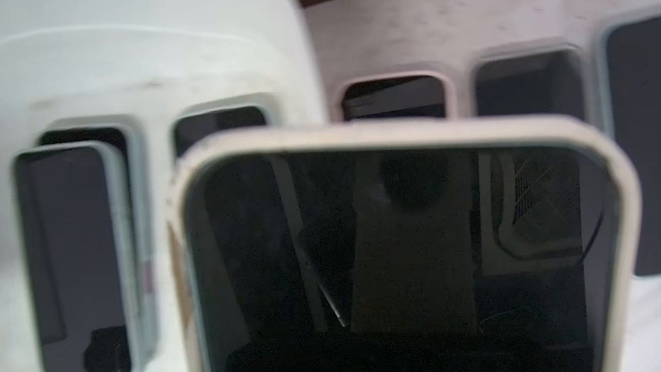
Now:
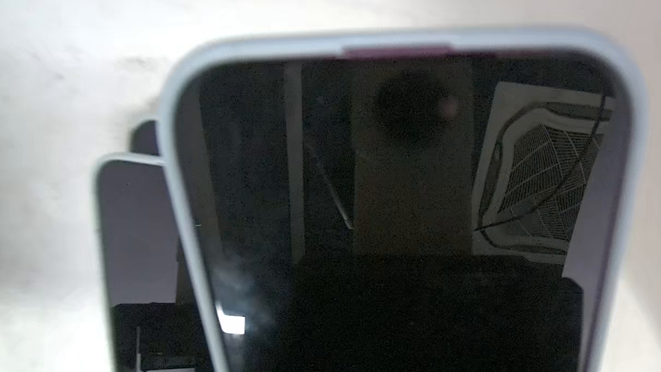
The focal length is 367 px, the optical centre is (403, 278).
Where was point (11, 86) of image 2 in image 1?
out of view
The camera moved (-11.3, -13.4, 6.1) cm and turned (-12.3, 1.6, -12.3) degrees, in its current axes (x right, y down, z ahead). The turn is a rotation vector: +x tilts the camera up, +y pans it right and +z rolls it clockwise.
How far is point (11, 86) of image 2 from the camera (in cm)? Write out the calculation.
Match in image 1: out of view, so can't triangulate
Depth by eye: about 15.9 cm
